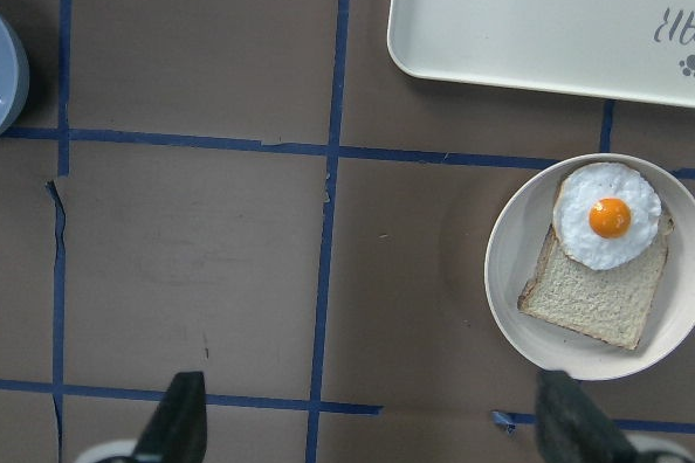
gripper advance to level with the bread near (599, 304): 30.5 cm
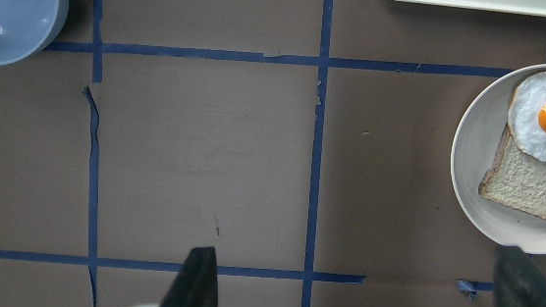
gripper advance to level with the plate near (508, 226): 31.3 cm
